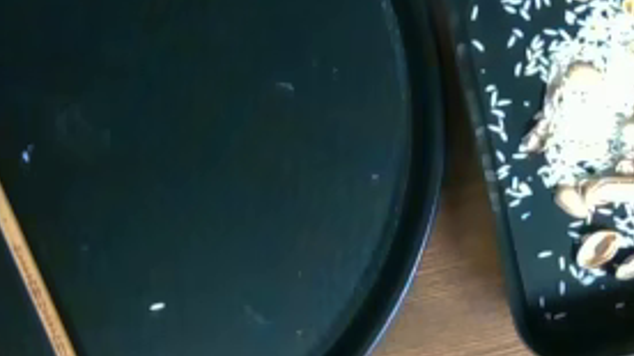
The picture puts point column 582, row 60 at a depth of 13.4 inches.
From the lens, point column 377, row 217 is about 14.0 inches away.
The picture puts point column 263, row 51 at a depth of 14.5 inches.
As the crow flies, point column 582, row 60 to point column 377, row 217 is 4.8 inches.
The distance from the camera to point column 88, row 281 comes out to 15.0 inches.
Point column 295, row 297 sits 14.2 inches from the camera.
